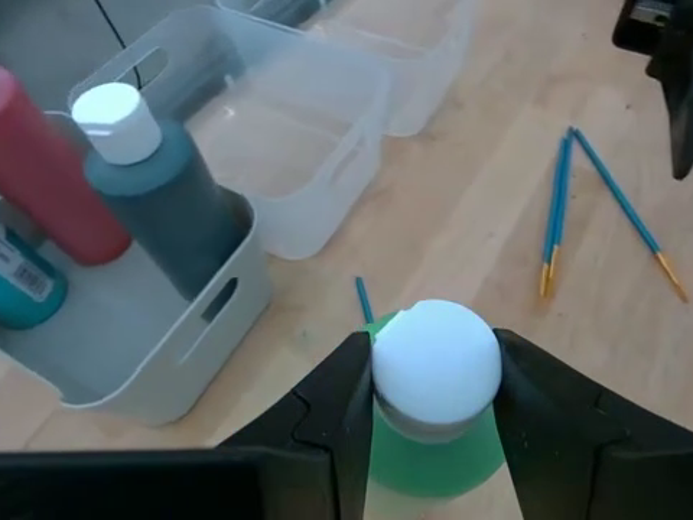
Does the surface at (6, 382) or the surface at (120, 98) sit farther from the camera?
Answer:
the surface at (6, 382)
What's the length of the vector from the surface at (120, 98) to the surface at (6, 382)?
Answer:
9.1 inches
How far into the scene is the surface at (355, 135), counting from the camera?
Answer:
12.2 inches
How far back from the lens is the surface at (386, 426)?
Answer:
4.2 inches
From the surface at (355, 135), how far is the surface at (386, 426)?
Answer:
9.3 inches
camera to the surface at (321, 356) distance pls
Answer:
12.1 inches
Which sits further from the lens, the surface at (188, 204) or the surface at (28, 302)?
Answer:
the surface at (28, 302)
